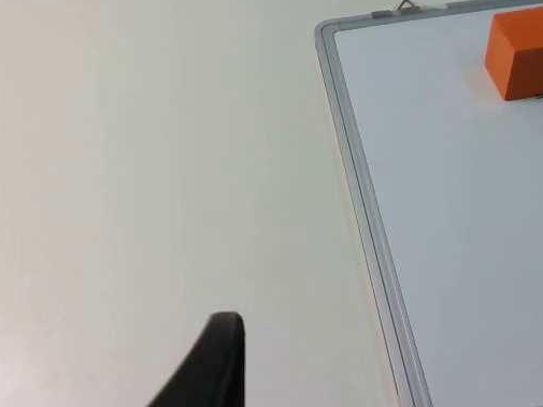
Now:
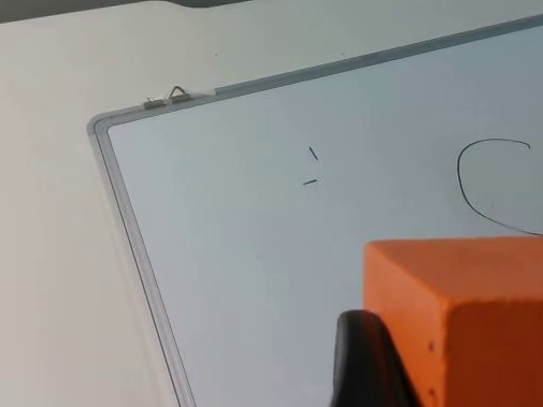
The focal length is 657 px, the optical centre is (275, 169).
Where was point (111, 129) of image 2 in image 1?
[337, 34]
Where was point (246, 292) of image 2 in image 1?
[464, 193]
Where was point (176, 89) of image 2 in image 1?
[406, 2]
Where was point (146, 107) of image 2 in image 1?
[374, 16]
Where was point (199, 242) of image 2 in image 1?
[417, 141]
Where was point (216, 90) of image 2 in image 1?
[447, 5]
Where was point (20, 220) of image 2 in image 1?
[248, 106]
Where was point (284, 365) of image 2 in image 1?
[501, 266]
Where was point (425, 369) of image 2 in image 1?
moved
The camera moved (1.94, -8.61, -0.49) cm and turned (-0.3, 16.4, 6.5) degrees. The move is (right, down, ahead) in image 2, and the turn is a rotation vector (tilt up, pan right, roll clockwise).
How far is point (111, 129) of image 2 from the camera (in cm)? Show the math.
In image 1: (337, 34)
Lens distortion: small
Without the rotation = (337, 34) rotated by (0.3, -16.4, -6.5) degrees = (131, 33)
Disparity in y = 33 - 129 = -96 px
Pixels from centre = 33 - 169 = -136 px
Depth = (focal length * move down - pixels from centre * move ahead) / disparity = (657 * (-8.61) - (-136) * (-0.49)) / (-96) = (-5656.77 - 66.64) / (-96) = -5723.41 / (-96) = 59.6 cm
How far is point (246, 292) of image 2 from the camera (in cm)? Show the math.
In image 1: (464, 193)
Lens distortion: small
Without the rotation = (464, 193) rotated by (0.3, -16.4, -6.5) degrees = (273, 178)
Disparity in y = 178 - 292 = -114 px
Pixels from centre = 178 - 169 = 9 px
Depth = (focal length * move down - pixels from centre * move ahead) / disparity = (657 * (-8.61) - 9 * (-0.49)) / (-114) = (-5656.77 - (-4.41)) / (-114) = -5652.36 / (-114) = 49.6 cm
